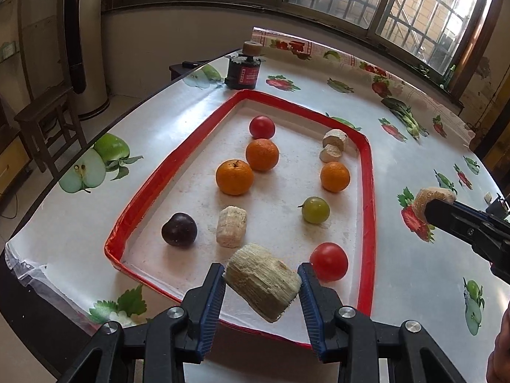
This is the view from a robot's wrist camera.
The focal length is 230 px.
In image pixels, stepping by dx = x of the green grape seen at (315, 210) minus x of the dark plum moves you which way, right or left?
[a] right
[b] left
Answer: [a]
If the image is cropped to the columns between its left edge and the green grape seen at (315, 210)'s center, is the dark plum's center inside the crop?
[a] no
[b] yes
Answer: [b]
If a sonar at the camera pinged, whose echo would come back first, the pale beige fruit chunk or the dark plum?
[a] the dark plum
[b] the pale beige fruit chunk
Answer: [b]
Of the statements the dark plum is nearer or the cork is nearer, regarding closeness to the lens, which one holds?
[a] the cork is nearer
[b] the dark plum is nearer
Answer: [b]
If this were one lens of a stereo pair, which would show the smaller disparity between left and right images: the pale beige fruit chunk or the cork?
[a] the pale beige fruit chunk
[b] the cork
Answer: [b]
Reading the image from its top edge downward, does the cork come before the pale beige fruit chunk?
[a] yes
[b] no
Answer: [a]
